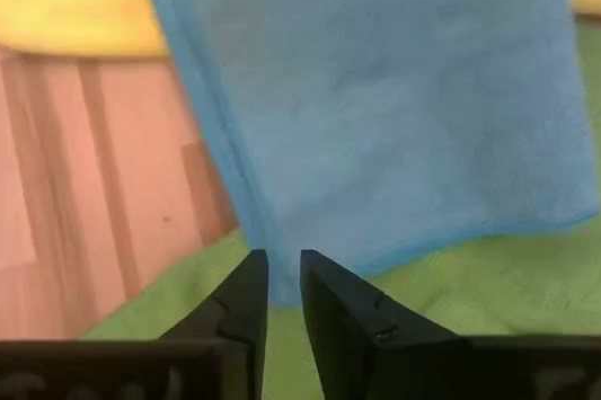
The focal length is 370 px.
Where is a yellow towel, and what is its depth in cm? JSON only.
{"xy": [62, 24], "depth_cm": 18.9}
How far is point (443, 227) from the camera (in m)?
0.152
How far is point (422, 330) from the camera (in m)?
0.061
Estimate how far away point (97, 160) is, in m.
0.186
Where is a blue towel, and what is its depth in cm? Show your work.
Pixel: (388, 106)
Endpoints: (211, 152), (574, 52)
Apparent size = √((574 - 211)² + (152 - 52)²) = 377 px
Real size ≈ 15.3 cm
Depth = focal length · real size / apparent size = 370 · 15.3 / 377 = 15.0 cm
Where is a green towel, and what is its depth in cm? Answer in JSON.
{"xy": [513, 285], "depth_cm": 15.3}
